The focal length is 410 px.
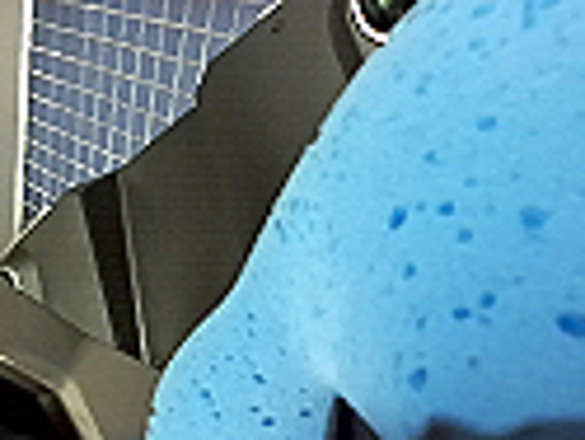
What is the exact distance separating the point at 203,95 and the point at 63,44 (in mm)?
674

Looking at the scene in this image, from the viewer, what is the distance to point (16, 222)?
100.2 centimetres

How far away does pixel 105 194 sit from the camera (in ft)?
1.450

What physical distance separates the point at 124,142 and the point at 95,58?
168 millimetres

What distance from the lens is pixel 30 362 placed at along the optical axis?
20.7 centimetres

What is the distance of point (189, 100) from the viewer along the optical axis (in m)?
0.670

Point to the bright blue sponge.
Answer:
[517,236]

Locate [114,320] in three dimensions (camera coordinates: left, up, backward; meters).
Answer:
(0.171, -0.098, -0.402)

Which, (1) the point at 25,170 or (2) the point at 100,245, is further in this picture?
(1) the point at 25,170

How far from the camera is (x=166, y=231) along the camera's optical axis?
399 mm

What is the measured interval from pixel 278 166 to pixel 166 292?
19.3 cm

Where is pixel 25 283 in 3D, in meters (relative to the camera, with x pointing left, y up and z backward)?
(0.309, -0.074, -0.488)

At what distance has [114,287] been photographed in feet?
1.357

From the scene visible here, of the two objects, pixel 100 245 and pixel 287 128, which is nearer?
pixel 287 128

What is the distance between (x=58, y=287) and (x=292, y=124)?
338 millimetres

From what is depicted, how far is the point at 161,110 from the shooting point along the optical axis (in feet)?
2.312

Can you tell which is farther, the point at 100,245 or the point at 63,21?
the point at 63,21

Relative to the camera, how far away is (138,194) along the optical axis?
43.0 centimetres
